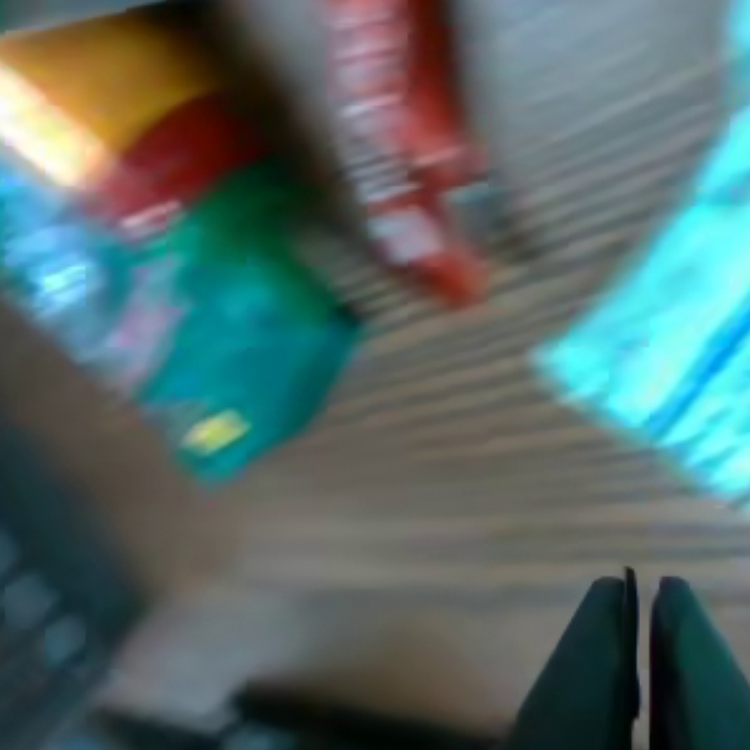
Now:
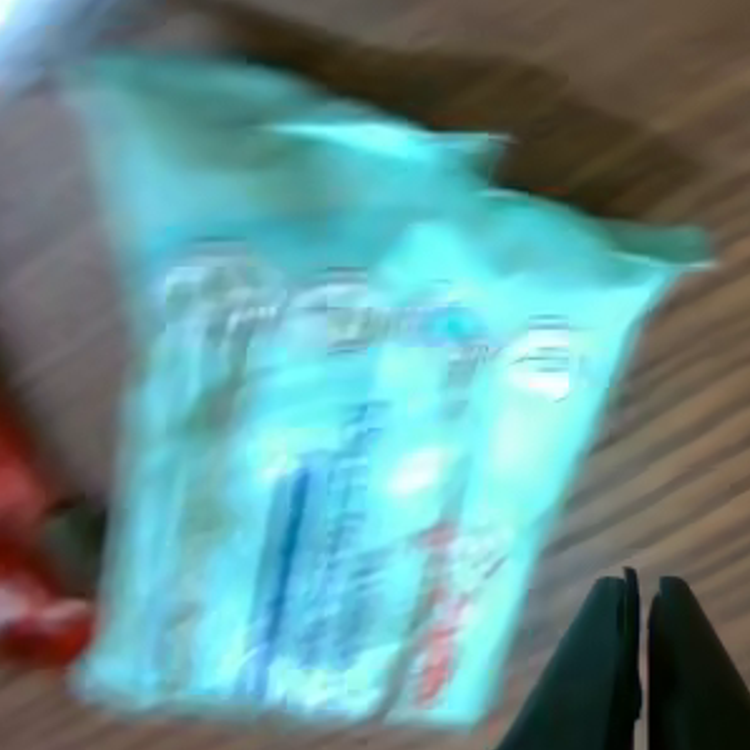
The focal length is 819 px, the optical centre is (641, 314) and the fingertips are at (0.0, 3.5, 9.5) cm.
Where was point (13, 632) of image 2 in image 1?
[422, 265]
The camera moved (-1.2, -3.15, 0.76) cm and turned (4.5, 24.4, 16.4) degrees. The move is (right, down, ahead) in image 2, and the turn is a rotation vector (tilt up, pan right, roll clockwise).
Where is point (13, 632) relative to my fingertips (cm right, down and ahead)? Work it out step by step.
Match in image 1: (422, 265)
Lens distortion: small
Without the rotation = (422, 265) rotated by (-4.5, -24.4, -16.4) degrees = (-23, 464)
Parallax in y = 464 - 632 = -168 px
Pixels from centre = 464 - 314 = 150 px
Depth = (focal length * move down - pixels from centre * move ahead) / parallax = (819 * (-3.15) - 150 * 0.76) / (-168) = (-2579.85 - 114) / (-168) = -2693.85 / (-168) = 16.0 cm
Right of the camera: about -12.4 cm
Down from the camera: about 6.3 cm
Offset = (right, down, depth) - fingertips = (-12.4, 6.3, 16.0) - (0.0, 3.5, 9.5) = (-12.4, 2.8, 6.5) cm
Between the fingers? no
